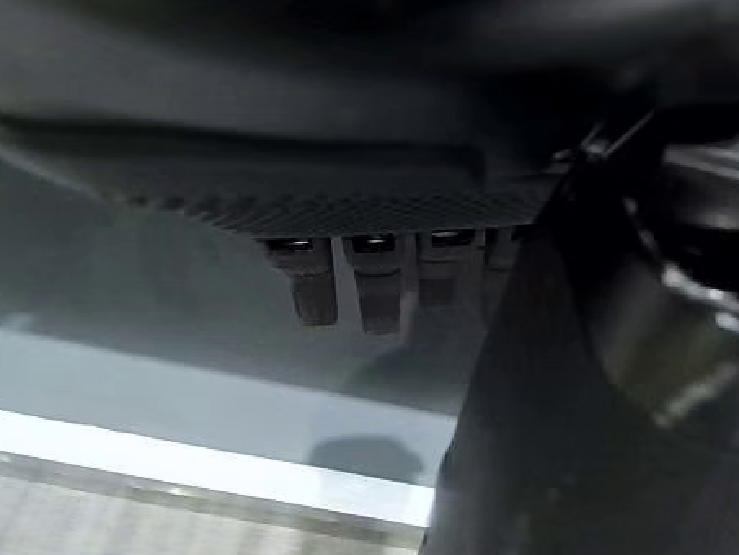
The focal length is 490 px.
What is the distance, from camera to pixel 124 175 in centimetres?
6.9

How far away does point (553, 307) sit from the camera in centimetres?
6.4

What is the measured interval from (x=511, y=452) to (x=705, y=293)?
3.5cm

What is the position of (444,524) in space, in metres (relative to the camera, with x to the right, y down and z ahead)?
(0.014, 0.046, 0.092)

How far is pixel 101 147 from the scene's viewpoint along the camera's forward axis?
0.213 feet

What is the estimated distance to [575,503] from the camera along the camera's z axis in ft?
0.208

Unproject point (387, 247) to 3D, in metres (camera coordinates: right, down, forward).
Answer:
(0.005, -0.008, 0.134)

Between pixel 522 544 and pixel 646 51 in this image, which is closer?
pixel 646 51

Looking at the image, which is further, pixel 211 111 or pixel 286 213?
pixel 286 213

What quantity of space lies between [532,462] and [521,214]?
38 mm

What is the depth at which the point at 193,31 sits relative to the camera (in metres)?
0.052

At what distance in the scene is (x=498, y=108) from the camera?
0.183ft

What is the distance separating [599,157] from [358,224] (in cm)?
4.1

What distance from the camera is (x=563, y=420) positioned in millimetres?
62

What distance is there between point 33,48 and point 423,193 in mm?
48

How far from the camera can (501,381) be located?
74 mm

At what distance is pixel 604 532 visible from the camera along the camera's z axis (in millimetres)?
62

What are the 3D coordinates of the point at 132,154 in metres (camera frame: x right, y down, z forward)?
(-0.030, -0.016, 0.066)

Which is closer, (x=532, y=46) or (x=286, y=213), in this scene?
(x=532, y=46)

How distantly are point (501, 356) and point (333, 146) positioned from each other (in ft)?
0.132

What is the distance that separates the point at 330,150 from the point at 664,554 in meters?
0.065
